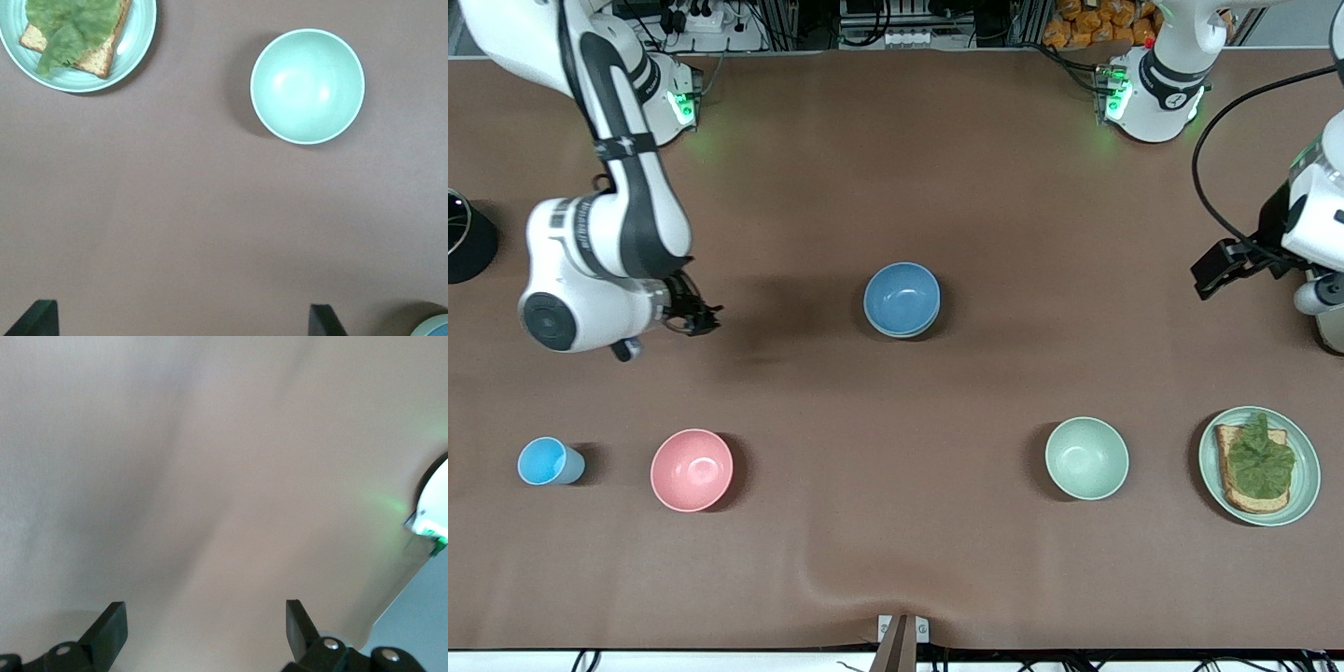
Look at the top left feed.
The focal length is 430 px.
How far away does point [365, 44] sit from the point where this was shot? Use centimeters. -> 55.3 centimeters
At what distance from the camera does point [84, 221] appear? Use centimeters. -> 56.7 centimeters
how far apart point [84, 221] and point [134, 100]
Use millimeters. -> 176 millimeters
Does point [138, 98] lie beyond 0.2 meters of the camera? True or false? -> true
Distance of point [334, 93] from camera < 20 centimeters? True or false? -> false
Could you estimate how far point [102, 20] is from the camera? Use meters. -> 0.510 meters
